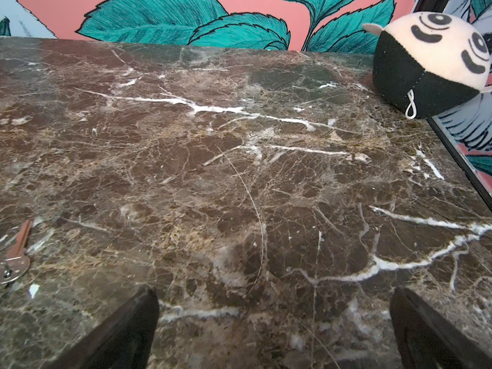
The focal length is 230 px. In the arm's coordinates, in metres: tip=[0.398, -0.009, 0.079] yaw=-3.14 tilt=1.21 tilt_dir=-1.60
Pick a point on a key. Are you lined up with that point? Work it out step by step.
Key: at (11, 265)
Going straight down, the gripper lands at: (262, 335)
Offset right in the image ≈ -0.165 m
Offset up in the image ≈ 0.034 m
Image right, in the arm's axes = (cos(yaw), sin(yaw)) = (cos(-3.14), sin(-3.14)) = (-1.000, -0.002)
Image up, in the arm's axes = (-sin(yaw), cos(yaw)) = (0.002, -1.000)
Move = offset right · image right + offset up · image up = -0.165 · (-1.000, -0.002) + 0.034 · (0.002, -1.000) = (0.165, -0.034) m
Target = tip + move = (0.398, -0.009) + (0.165, -0.034) = (0.563, -0.043) m
Length of the move = √(0.165² + (-0.034)²) = 0.168 m
Lined up (within 0.02 m)? 0.168 ≥ 0.02, so no
